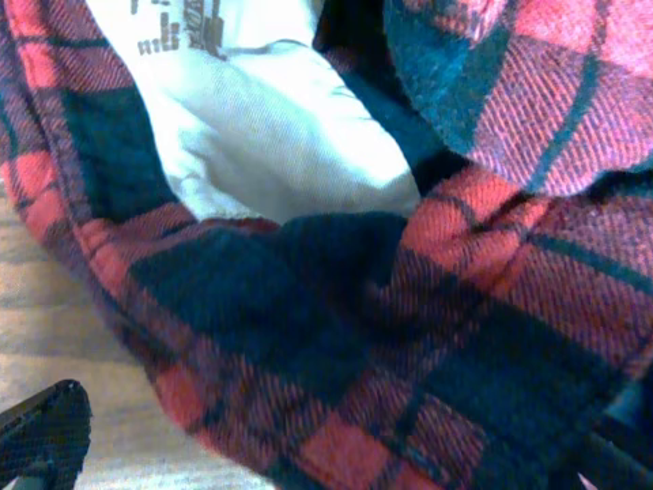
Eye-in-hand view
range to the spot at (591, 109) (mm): 76
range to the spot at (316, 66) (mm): 109
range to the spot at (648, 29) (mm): 73
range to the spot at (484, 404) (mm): 77
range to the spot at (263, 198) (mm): 111
